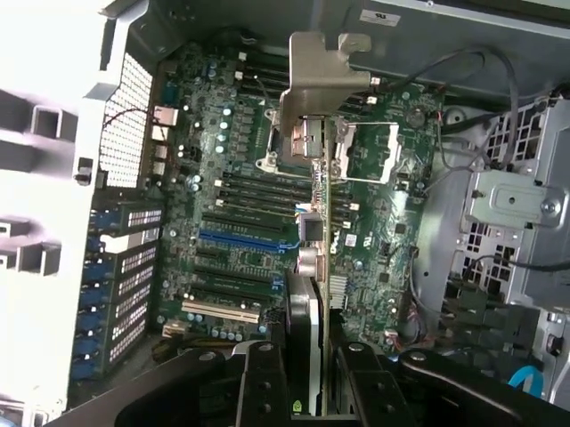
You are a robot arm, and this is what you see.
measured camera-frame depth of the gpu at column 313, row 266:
150 millimetres
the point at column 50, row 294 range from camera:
413 millimetres
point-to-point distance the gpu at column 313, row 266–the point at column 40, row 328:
418 millimetres
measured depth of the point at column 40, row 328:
414 millimetres
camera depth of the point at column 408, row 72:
370 millimetres
